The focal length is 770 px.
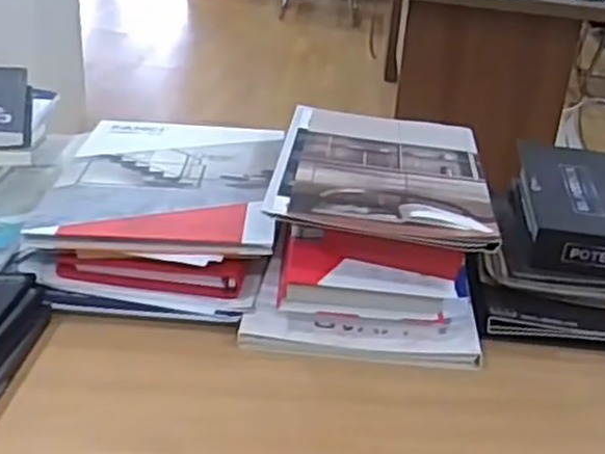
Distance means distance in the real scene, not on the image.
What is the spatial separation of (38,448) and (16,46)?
178.7 cm

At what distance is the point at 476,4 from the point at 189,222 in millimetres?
1770

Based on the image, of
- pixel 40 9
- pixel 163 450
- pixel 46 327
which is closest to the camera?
pixel 163 450

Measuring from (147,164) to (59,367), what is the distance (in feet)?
0.850

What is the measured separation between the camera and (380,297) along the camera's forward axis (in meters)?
0.721

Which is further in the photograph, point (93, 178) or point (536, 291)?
point (93, 178)

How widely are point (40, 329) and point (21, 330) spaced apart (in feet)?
0.079

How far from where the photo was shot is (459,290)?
0.733 m

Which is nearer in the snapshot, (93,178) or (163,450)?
(163,450)

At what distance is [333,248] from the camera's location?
2.526 feet

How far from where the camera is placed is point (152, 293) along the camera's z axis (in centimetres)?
75.7

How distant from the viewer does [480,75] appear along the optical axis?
234.8cm

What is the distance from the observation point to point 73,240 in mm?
742

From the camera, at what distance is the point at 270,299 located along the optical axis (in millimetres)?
756

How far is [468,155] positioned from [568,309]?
0.202m

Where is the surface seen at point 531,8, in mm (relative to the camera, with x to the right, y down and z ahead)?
(671, -639, 2161)

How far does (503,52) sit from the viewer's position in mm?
2282

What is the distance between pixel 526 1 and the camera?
2.163 m

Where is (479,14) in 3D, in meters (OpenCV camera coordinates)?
(0.541, -0.651, 2.272)

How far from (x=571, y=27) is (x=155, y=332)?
6.198 ft

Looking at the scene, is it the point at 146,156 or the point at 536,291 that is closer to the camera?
the point at 536,291

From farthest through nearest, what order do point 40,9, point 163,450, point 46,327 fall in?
point 40,9
point 46,327
point 163,450

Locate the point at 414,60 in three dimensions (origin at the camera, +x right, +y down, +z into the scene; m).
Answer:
(0.363, -0.540, 2.444)
